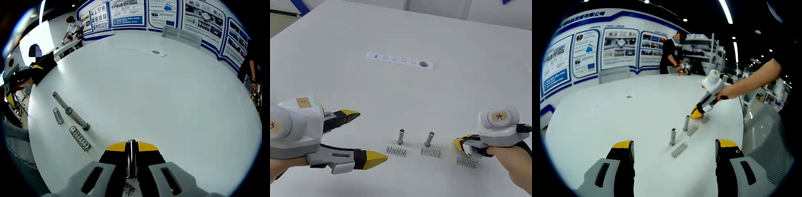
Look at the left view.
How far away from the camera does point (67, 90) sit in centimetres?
20.6

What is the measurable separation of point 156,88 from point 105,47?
1.506ft

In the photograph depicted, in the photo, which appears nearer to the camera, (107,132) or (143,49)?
(107,132)

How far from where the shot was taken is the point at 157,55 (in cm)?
31.9

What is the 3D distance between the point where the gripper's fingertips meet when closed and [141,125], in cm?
2.8

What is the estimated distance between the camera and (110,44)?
1.571 feet

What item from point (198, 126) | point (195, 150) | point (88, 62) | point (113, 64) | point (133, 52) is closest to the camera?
point (195, 150)

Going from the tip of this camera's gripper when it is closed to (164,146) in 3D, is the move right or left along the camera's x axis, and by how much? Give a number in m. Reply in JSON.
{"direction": "right", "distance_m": 0.045}

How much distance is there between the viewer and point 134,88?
19.3cm

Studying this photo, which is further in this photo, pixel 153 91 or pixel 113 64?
pixel 113 64

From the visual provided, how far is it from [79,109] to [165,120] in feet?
0.58

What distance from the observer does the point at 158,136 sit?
126 mm

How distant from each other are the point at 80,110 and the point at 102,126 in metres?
0.07

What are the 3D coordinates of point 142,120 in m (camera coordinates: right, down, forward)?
(0.017, 0.032, 0.145)

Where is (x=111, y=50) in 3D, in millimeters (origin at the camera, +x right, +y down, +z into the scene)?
(-106, -258, 374)

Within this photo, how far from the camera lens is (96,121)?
146mm

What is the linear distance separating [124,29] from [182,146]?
2.80 meters

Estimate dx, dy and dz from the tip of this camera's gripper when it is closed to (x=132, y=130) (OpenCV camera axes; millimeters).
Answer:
(-5, -16, 9)

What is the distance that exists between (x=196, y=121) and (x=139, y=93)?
13.6 centimetres

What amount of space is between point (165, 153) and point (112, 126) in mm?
98

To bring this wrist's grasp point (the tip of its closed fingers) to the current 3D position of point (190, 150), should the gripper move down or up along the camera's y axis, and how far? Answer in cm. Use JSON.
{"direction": "down", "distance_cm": 2.0}

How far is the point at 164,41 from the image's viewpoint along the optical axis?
524mm

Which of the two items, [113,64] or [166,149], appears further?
[113,64]

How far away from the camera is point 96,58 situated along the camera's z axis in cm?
32.3

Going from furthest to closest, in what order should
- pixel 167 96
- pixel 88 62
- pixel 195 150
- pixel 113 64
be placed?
pixel 88 62 > pixel 113 64 > pixel 167 96 > pixel 195 150

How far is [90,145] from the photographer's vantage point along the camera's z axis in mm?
117

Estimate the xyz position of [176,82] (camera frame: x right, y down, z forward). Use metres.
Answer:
(0.116, -0.050, 0.204)
